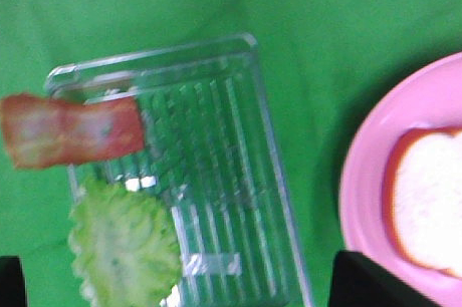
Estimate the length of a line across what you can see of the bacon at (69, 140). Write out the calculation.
True size: about 4.2 cm
Opposite edges: (69, 102), (69, 164)
Size in pixels = 164 - 102 = 62 px
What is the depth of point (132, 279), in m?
0.350
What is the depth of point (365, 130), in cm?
32.3
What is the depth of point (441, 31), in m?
0.347
